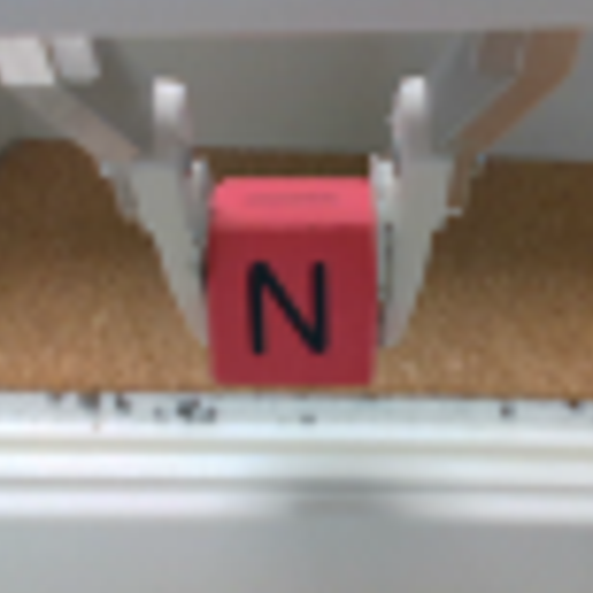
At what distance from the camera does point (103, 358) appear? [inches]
11.0 in.
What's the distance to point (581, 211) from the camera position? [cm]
41.7 cm.
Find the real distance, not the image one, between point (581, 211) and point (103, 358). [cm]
26.2 cm.
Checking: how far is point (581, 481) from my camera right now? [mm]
247 mm.
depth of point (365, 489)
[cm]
24.3 cm.
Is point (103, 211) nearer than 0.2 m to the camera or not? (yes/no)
No.
